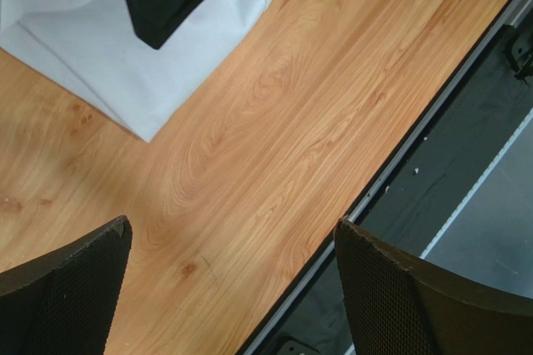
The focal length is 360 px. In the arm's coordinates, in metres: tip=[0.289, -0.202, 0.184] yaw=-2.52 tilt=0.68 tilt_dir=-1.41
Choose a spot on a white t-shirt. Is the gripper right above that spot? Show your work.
White t-shirt: at (114, 62)
Where the gripper would land: (163, 152)
Offset right in the picture: about -0.035 m
Offset up in the picture: about 0.072 m
Picture right, in the arm's axes = (cos(yaw), sin(yaw)) = (cos(-2.52), sin(-2.52)) = (-0.813, -0.582)
Picture up, in the arm's axes = (-sin(yaw), cos(yaw)) = (0.582, -0.813)
Move = offset right * picture right + offset up * picture up = -0.035 * (-0.813, -0.582) + 0.072 * (0.582, -0.813) = (0.070, -0.038) m
New position = tip + move = (0.289, -0.202) + (0.070, -0.038) = (0.359, -0.240) m
Distance to move = sqrt(0.070^2 + (-0.038)^2) = 0.080 m
Lined up (within 0.02 m)? 0.080 >= 0.02, so no
